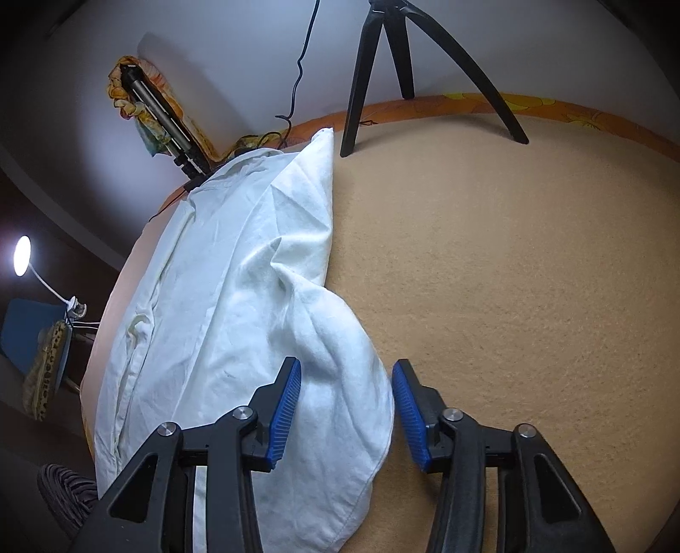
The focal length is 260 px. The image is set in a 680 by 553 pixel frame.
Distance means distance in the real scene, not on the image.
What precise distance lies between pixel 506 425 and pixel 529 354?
0.034 metres

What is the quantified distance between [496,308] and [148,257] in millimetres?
491

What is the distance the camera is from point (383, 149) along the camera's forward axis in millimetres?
216

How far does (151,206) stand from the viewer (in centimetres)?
67.4

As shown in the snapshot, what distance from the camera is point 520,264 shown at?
0.117m

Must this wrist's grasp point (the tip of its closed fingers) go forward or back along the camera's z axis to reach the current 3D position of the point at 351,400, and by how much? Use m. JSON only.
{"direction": "back", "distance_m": 0.027}

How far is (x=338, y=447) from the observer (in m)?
0.100

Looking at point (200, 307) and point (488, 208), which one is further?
point (200, 307)

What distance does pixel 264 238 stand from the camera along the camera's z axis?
0.579ft

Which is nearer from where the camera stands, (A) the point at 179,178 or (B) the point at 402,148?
(B) the point at 402,148

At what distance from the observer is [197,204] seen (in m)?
0.313

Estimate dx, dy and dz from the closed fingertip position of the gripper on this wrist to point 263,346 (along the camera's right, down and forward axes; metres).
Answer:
(-0.050, -0.005, 0.025)

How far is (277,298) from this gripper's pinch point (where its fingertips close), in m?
0.067

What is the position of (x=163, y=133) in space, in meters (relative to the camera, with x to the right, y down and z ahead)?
(-0.317, -0.285, 0.315)

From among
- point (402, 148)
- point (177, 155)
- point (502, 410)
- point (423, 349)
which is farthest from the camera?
point (177, 155)

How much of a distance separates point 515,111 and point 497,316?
0.251 m

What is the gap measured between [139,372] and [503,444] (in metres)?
0.281

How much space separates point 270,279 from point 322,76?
0.971ft

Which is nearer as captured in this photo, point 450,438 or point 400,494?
point 450,438

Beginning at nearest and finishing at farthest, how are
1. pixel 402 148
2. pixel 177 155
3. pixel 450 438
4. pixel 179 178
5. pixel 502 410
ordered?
pixel 450 438, pixel 502 410, pixel 402 148, pixel 177 155, pixel 179 178

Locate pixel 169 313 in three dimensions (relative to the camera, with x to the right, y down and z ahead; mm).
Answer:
(-167, 18, 213)

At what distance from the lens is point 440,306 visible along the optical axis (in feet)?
0.418

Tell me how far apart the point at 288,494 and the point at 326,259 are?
0.454 ft

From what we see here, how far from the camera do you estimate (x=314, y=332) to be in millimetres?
121

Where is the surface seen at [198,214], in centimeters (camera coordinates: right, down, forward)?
(-19.1, -10.6, 29.7)

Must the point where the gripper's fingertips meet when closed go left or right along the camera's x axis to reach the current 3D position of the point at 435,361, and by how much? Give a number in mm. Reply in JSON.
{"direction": "right", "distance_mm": 42}

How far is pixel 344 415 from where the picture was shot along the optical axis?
102 mm
